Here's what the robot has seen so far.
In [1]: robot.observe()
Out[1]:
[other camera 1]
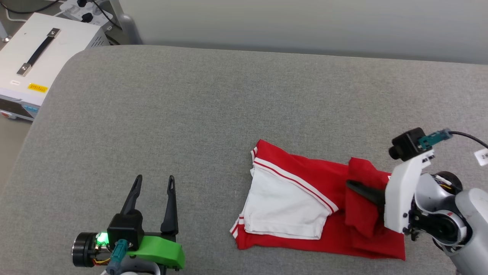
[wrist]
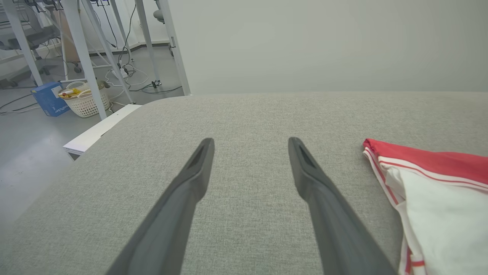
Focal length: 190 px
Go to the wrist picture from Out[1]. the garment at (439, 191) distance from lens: 6.6 inches.
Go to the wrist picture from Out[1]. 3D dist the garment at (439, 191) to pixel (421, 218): 1.5 inches.
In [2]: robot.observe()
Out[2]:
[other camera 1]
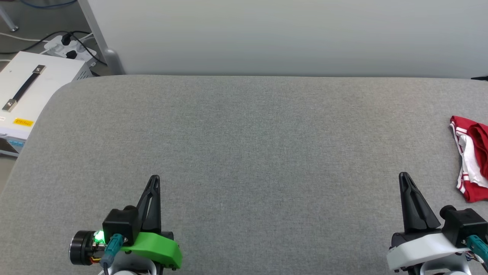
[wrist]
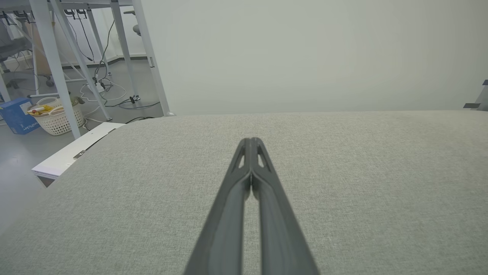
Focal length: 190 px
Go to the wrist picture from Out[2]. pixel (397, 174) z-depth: 10.7 inches.
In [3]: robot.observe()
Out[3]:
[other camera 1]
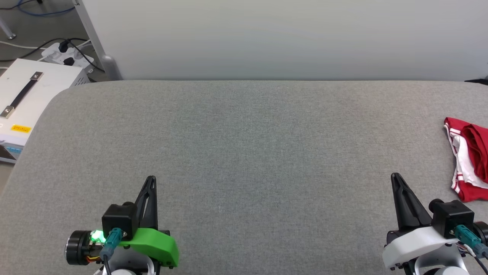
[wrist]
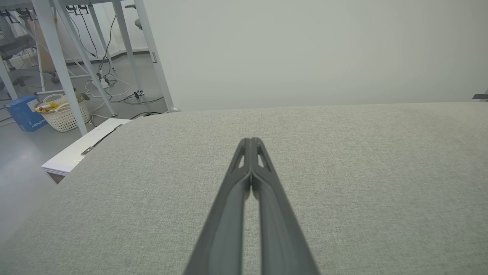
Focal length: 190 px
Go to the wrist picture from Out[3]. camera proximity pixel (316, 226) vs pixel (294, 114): Pixel (316, 226).
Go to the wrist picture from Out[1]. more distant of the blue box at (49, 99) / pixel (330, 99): The blue box at (49, 99).
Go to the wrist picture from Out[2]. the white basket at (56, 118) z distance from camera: 42.5 inches.
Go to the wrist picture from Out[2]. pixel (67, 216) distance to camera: 9.5 inches.
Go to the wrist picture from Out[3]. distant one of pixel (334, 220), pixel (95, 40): Pixel (95, 40).
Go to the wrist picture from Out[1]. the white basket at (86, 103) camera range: 46.2 inches.
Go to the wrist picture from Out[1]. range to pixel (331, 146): 10.5 inches.
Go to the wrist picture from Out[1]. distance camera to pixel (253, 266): 6.4 inches.
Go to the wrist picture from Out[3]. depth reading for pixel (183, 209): 9.5 inches.
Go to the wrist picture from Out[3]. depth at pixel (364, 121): 14.9 inches.
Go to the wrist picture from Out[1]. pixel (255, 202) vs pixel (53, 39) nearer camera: Pixel (255, 202).
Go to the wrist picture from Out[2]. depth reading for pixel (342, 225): 8.4 inches.
